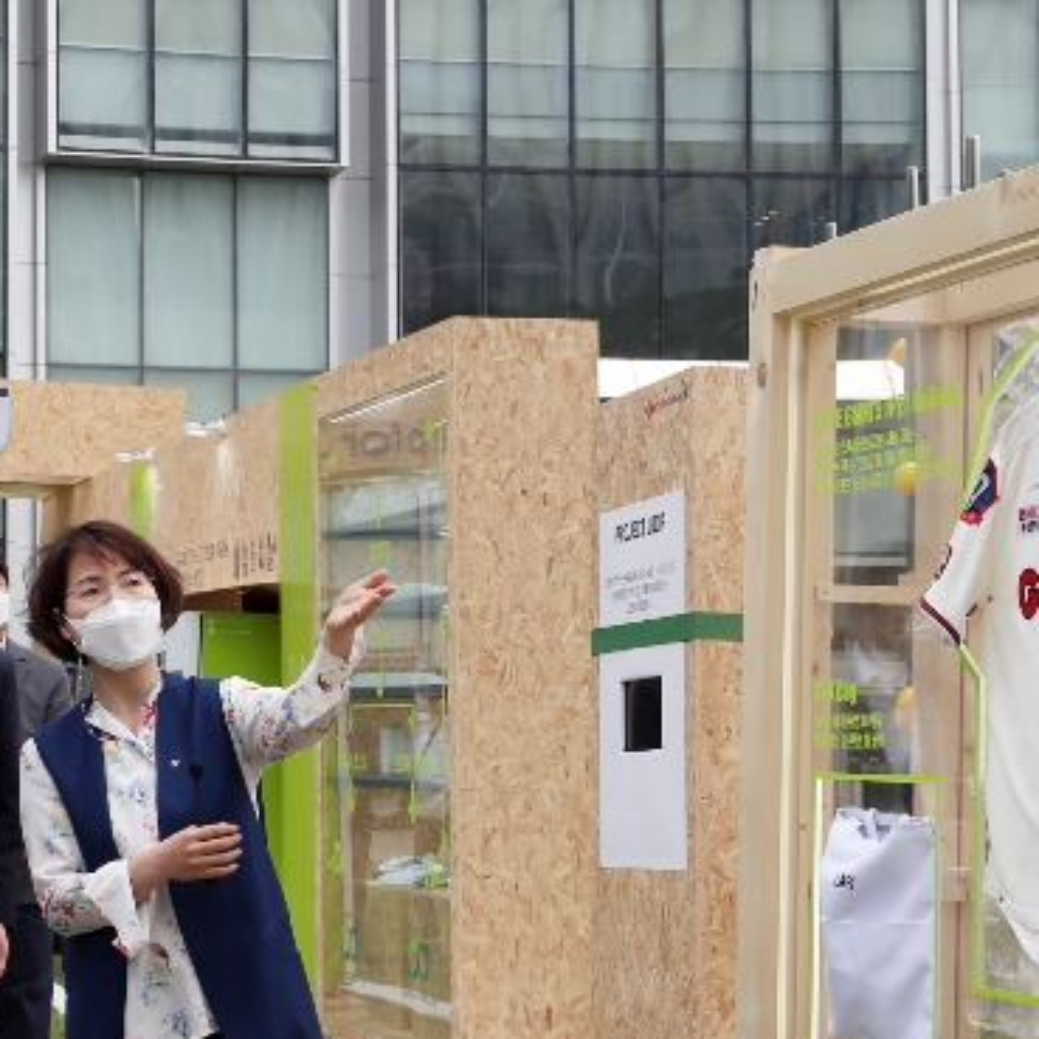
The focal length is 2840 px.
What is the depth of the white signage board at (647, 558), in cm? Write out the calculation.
Opposite edges: (641, 500), (641, 621)
Actual size ≈ 26.4 cm
Size in pixels = 621 − 500 = 121 px
Depth = focal length × actual size / size in pixels = 2840 × 26.4 / 121 = 619.6 cm
